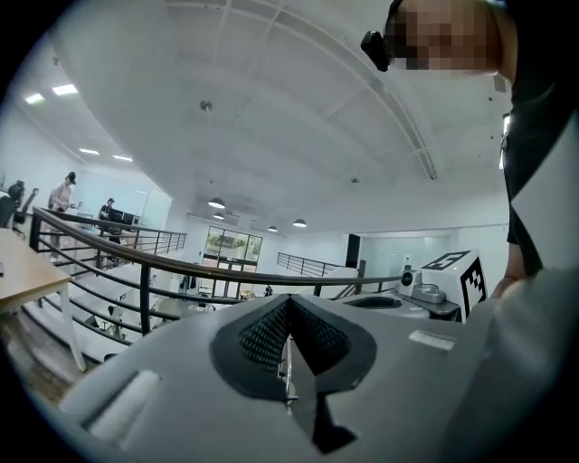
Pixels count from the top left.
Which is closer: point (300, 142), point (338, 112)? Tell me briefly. Looks like point (338, 112).
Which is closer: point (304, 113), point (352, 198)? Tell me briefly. Looks like point (304, 113).
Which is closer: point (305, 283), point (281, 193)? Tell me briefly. Looks like point (305, 283).
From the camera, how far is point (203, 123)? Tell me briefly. About 7.9 ft.
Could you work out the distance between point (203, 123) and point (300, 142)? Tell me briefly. About 7.8 ft apart.
